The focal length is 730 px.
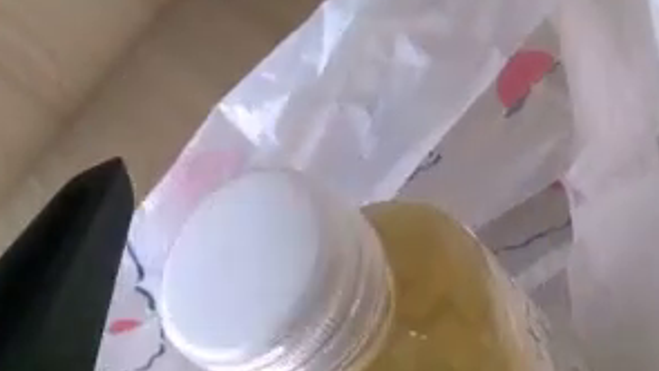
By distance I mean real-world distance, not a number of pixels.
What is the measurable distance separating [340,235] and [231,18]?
0.423m

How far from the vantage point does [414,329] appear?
14.0cm

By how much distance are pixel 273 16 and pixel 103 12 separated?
5.38 inches

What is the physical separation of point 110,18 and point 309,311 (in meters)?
0.480

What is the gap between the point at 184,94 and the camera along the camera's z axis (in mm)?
503

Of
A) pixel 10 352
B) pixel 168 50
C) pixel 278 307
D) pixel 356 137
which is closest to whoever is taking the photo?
pixel 10 352

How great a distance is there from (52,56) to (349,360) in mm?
477

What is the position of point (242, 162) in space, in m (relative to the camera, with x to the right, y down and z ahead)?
(-0.025, -0.007, 0.218)

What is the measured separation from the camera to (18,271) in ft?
0.314

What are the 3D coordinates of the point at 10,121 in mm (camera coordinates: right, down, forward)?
(-235, -47, 553)

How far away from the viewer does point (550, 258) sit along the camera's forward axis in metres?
0.279

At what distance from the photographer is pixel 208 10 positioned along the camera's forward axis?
0.549 metres

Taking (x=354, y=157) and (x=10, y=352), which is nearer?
(x=10, y=352)

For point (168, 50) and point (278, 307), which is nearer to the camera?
point (278, 307)

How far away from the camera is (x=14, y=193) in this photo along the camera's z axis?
0.559 meters

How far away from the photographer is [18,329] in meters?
0.089

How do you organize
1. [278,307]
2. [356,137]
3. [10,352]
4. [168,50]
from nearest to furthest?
[10,352]
[278,307]
[356,137]
[168,50]

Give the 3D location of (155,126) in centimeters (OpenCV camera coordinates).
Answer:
(-11.6, -4.0, 50.0)

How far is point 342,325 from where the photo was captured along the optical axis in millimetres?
125

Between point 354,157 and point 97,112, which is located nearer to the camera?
point 354,157

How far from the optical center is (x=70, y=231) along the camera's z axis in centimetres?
10.6

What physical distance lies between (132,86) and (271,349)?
1.500 ft

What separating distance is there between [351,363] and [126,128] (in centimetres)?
41.9
